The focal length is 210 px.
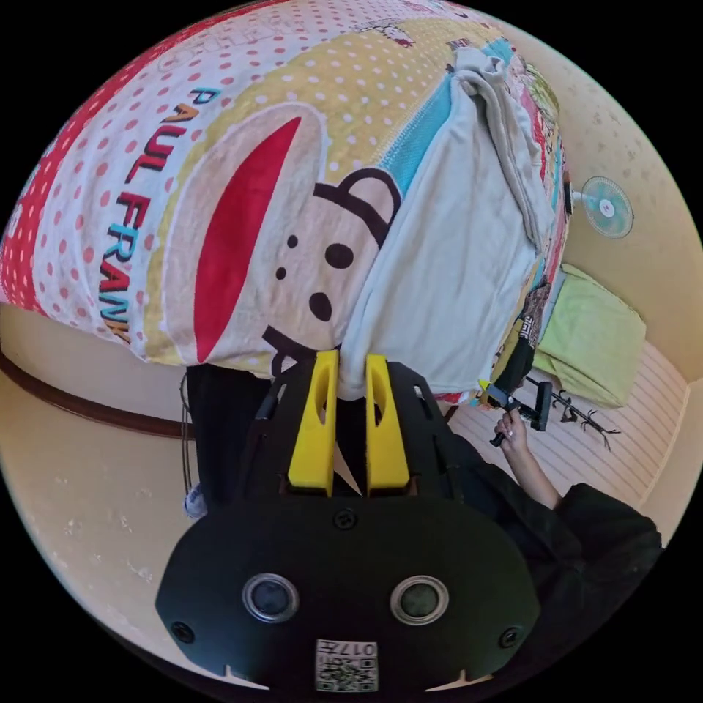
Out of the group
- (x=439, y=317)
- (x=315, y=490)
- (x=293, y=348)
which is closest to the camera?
(x=315, y=490)

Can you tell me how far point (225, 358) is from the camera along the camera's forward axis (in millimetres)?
123

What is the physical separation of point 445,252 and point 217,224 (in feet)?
0.676

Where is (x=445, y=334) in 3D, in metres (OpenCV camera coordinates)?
(0.115, -0.032, 0.248)

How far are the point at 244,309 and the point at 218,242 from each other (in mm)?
40

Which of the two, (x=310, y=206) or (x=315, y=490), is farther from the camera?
(x=310, y=206)

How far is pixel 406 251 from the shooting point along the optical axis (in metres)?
0.152

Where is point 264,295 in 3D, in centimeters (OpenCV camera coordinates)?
(-5.1, -3.6, 10.8)

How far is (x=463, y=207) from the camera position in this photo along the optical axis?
0.559ft

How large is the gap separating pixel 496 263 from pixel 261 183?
0.349 m

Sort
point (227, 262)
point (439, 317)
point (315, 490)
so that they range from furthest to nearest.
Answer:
point (439, 317)
point (227, 262)
point (315, 490)

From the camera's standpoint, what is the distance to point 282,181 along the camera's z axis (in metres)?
0.085

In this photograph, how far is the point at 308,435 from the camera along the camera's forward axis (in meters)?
0.076

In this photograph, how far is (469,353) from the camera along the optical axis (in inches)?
12.66

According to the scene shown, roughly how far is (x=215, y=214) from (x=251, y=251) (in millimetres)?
29

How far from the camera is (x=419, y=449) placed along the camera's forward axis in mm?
71

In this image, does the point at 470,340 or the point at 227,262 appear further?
the point at 470,340

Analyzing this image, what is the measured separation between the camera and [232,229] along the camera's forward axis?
8.3 centimetres

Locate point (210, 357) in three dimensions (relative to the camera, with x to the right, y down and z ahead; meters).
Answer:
(-0.095, -0.001, 0.116)

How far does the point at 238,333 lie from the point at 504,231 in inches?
15.88

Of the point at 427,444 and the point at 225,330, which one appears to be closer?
the point at 427,444

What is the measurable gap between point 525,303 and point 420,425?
669mm

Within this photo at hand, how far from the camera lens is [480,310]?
0.290 metres
